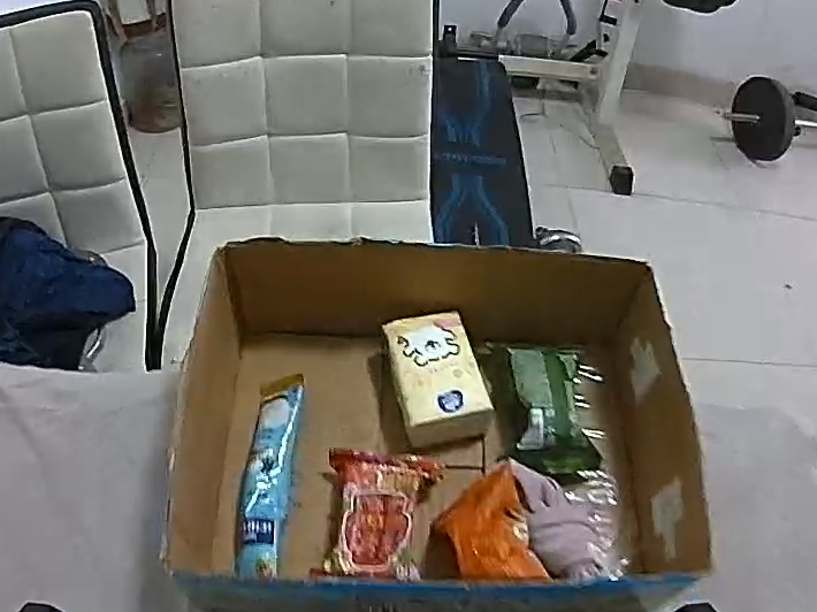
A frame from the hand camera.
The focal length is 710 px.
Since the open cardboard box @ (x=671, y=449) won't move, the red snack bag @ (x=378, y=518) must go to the right in the image to meet it.
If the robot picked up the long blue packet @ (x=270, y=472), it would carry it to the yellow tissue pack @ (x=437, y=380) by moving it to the right in the frame.
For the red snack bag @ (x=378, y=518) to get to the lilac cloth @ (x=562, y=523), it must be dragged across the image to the right.
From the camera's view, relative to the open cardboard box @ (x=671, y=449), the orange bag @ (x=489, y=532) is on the left.
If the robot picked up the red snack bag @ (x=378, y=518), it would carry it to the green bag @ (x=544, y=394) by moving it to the right in the frame.
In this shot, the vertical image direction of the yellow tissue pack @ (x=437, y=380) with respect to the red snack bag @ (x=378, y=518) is up.
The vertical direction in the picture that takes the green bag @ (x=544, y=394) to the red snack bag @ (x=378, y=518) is down.
